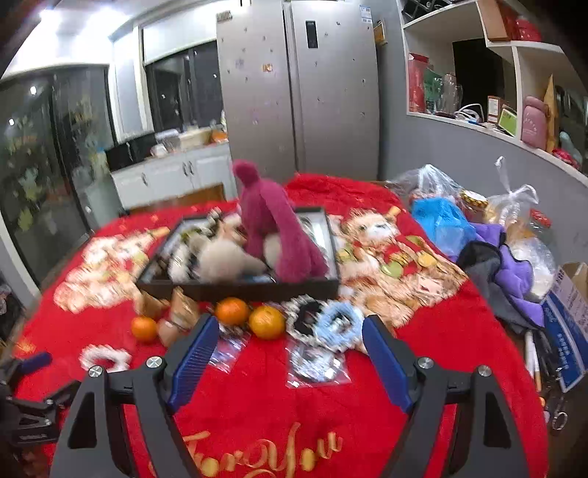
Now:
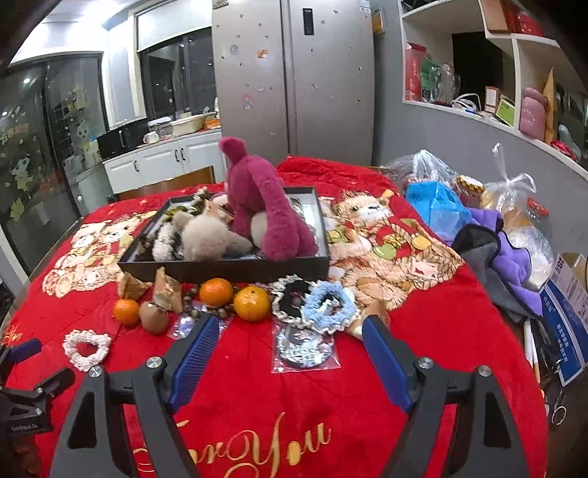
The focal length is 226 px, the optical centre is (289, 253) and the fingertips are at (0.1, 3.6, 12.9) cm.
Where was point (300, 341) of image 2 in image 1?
[312, 357]
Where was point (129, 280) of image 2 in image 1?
[146, 299]
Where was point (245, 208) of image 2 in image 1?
[259, 231]
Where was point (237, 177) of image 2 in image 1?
[251, 202]
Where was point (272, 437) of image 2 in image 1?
[287, 445]
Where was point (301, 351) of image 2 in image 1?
[314, 367]
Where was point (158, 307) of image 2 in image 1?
[176, 325]
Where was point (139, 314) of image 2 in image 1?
[158, 333]
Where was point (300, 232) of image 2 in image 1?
[311, 254]
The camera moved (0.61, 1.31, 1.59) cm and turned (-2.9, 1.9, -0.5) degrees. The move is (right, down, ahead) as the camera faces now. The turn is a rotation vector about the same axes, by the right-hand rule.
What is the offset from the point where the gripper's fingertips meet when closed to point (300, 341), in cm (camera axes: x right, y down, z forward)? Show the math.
Match in image 1: (312, 357)
Lens distortion: small
Corrected for the turn = (312, 357) rotated by (2.9, -1.9, 0.5) degrees = (303, 343)
Shift in x = 303 - 300 = 3 px, too small to triangulate
Estimated depth ≈ 21.3 cm
Right of the camera ≈ 1.1 cm
Down from the camera ≈ 8.7 cm
Offset = (right, down, depth) - fingertips = (1.1, 8.7, 21.3) - (0.1, 3.6, 12.9) = (1.0, 5.1, 8.4) cm
Between the fingers? no
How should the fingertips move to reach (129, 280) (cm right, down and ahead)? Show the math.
Match in image 1: (146, 299)
Lens distortion: too large to triangulate
Estimated depth ≈ 24.8 cm
Right of the camera ≈ -21.6 cm
Down from the camera ≈ 3.6 cm
Offset = (right, down, depth) - fingertips = (-21.6, 3.6, 24.8) - (0.1, 3.6, 12.9) = (-21.7, 0.0, 11.9) cm
Between the fingers? no
